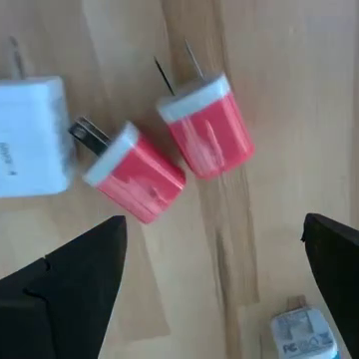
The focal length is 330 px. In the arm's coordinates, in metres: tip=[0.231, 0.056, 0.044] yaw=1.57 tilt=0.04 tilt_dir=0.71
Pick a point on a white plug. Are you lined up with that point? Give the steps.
White plug: at (9, 137)
Spot straight below the gripper: (210, 169)
Offset right in the image ≈ -0.081 m
Offset up in the image ≈ 0.025 m
Image right, in the arm's axes = (cos(yaw), sin(yaw)) = (cos(1.57), sin(1.57)) = (0.001, 1.000)
Image up, in the arm's axes = (-sin(yaw), cos(yaw)) = (-1.000, 0.001)
Move = offset right × image right + offset up × image up = -0.081 × (0.001, 1.000) + 0.025 × (-1.000, 0.001) = (-0.025, -0.081) m
New position = tip + move = (0.231, 0.056) + (-0.025, -0.081) = (0.206, -0.025) m
Length of the move = √((-0.025)² + (-0.081)²) = 0.085 m
Lined up (within 0.02 m)? 0.085 ≥ 0.02, so no
